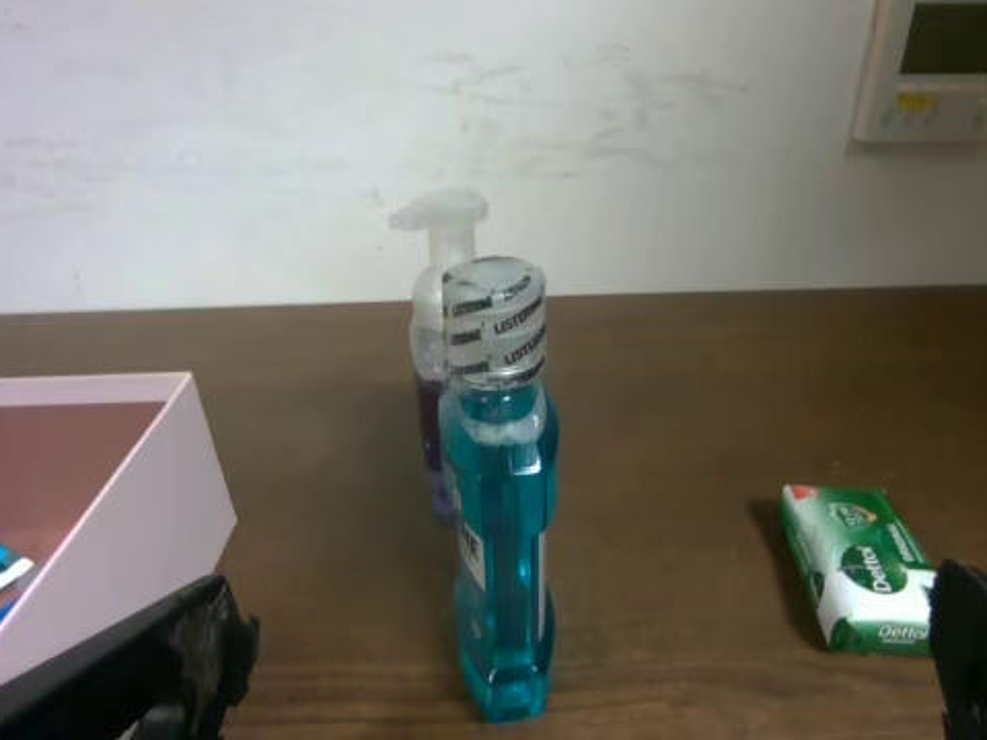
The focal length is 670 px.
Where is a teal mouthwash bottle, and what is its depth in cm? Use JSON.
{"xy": [496, 408], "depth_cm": 20.3}
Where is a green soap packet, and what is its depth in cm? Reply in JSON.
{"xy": [866, 572], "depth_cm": 28.9}
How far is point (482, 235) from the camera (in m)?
0.609
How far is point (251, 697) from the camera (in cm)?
26.7
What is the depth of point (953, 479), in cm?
39.9
